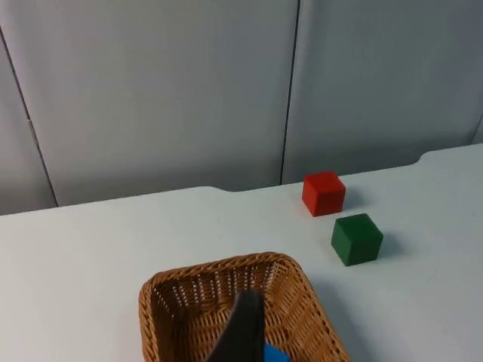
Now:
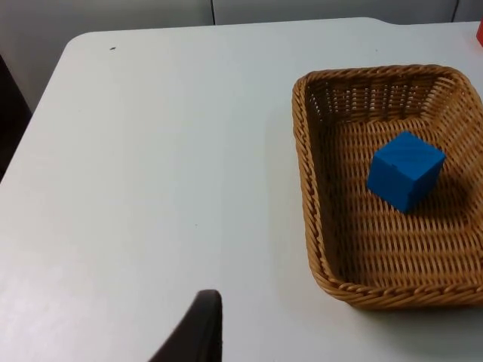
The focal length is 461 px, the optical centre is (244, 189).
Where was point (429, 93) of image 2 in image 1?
[268, 277]
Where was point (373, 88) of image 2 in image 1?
[218, 279]
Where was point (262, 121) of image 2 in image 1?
[111, 322]
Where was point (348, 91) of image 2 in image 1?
[195, 285]
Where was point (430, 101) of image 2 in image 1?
[270, 283]
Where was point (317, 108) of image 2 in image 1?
[166, 307]
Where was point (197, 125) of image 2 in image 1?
[38, 340]
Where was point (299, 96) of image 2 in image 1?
[145, 307]
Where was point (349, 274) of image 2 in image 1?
out of view
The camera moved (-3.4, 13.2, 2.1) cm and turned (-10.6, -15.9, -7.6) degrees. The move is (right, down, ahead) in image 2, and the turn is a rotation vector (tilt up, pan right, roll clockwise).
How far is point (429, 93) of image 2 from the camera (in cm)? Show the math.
In image 1: (268, 277)
Lens distortion: small
Corrected for the turn = (268, 277) rotated by (10.6, 15.9, 7.6) degrees = (393, 204)
Disparity in y = 204 - 93 = 111 px
Pixels from centre = 204 - 189 = 15 px
Depth = (focal length · move down - pixels from centre · move ahead) / disparity = (461 · 13.2 - 15 · 2.1) / 111 = (6085.2 - 31.5) / 111 = 6053.7 / 111 = 54.5 cm
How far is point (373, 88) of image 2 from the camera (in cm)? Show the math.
In image 1: (218, 279)
Lens distortion: small
Corrected for the turn = (218, 279) rotated by (10.6, 15.9, 7.6) degrees = (341, 198)
Disparity in y = 198 - 88 = 110 px
Pixels from centre = 198 - 189 = 9 px
Depth = (focal length · move down - pixels from centre · move ahead) / disparity = (461 · 13.2 - 9 · 2.1) / 110 = (6085.2 - 18.9) / 110 = 6066.3 / 110 = 55.1 cm
